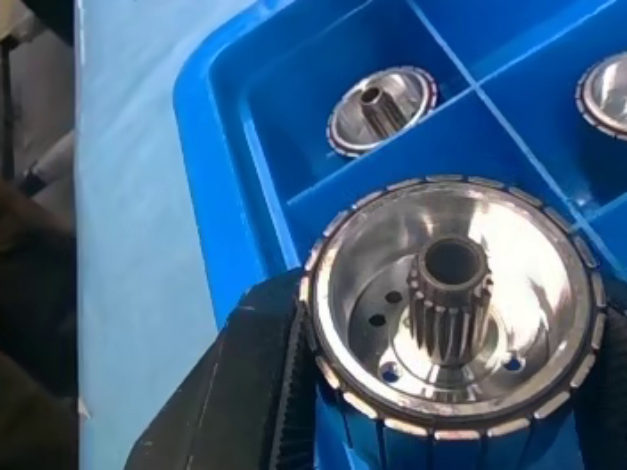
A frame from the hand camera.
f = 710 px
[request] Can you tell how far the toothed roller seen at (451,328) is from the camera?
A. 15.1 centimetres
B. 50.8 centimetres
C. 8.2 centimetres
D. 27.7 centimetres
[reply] C
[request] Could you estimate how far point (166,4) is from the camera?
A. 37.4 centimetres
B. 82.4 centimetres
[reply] A
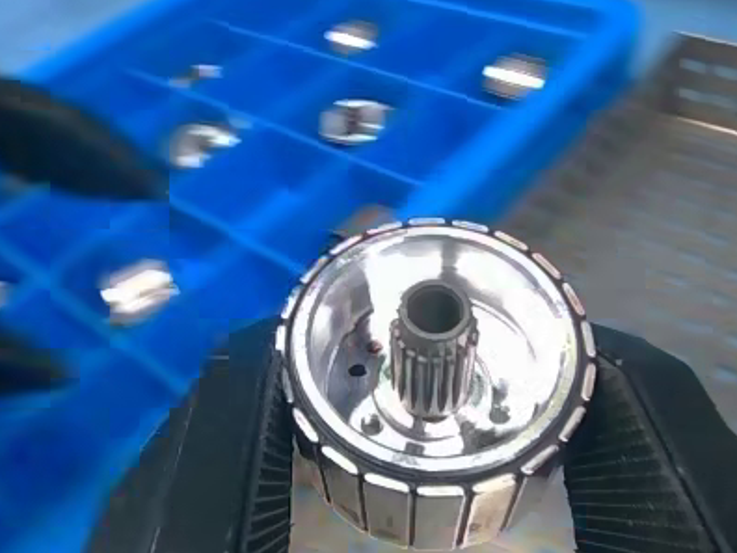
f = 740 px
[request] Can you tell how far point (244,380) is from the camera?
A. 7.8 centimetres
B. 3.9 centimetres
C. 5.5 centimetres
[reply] A
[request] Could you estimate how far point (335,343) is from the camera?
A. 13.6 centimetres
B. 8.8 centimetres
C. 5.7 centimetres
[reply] B
